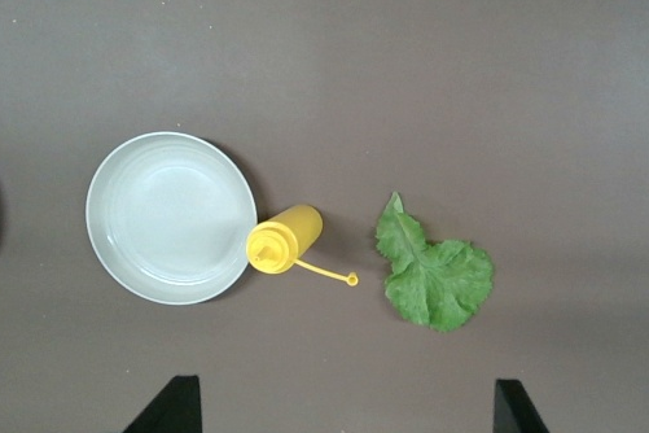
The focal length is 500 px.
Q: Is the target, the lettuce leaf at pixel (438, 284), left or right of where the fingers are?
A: Right.
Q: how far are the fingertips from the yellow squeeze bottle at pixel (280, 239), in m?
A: 0.286 m.
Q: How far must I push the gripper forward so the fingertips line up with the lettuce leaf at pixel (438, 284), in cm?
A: 40.3 cm.
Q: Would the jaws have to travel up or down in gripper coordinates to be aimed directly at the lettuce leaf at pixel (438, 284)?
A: Down.
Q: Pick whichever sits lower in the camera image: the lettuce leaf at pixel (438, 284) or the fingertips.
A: The fingertips.
